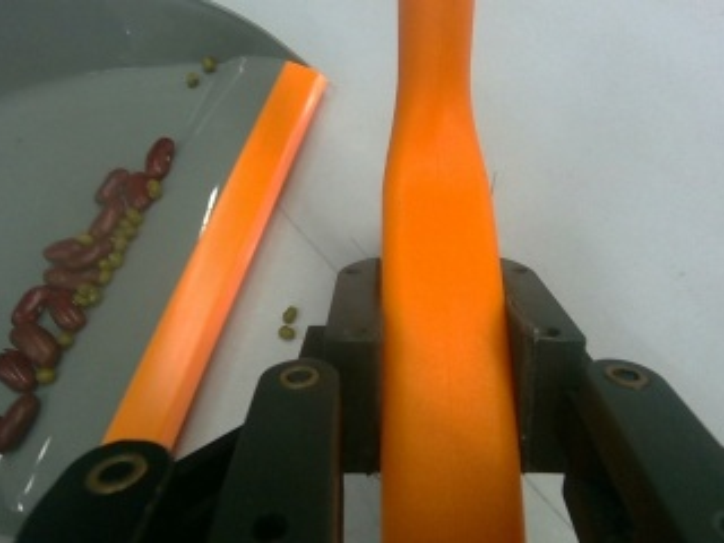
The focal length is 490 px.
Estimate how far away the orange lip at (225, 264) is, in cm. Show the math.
Actual size ≈ 1.7 cm
Edge pixels: (193, 249), (244, 273)
Apparent size = √((244 − 193)² + (273 − 249)²) = 56 px
Depth = focal length × actual size ÷ apparent size = 490 × 1.7 ÷ 56 = 14.9 cm
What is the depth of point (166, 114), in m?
0.20
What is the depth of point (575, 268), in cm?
16.8
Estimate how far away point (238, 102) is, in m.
0.20
